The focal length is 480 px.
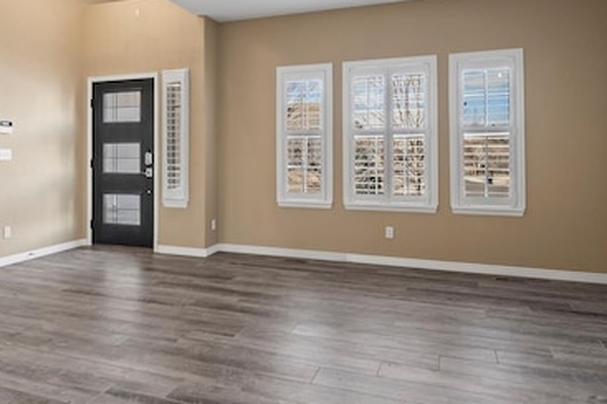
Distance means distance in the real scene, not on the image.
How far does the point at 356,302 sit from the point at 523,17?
3.34 meters

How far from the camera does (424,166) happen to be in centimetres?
539

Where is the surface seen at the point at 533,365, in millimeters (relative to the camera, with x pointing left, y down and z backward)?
(-1331, 935, -3110)

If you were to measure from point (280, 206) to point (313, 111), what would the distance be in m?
1.21

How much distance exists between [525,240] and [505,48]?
197 centimetres

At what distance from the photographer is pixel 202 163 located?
5.81 m

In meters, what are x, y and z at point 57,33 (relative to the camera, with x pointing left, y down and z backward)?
(3.16, -2.15, -5.70)

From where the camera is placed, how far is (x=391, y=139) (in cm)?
547

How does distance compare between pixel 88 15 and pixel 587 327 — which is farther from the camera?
pixel 88 15

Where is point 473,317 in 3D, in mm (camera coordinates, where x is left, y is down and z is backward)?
(-1273, 850, -3940)

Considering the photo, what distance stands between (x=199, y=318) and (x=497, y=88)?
148 inches

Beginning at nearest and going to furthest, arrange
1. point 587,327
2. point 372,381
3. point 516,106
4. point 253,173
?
point 372,381
point 587,327
point 516,106
point 253,173

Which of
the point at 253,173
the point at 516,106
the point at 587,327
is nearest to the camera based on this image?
the point at 587,327

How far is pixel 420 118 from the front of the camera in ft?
17.6

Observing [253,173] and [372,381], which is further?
[253,173]

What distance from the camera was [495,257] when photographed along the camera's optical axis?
530cm

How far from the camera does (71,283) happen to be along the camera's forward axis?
4.57m

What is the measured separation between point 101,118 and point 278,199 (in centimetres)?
270

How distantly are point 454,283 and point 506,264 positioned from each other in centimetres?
78

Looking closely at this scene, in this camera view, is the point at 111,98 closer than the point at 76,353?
No

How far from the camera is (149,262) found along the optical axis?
18.0ft

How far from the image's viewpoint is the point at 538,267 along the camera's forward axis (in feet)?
17.0

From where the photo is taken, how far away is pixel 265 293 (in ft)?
14.5
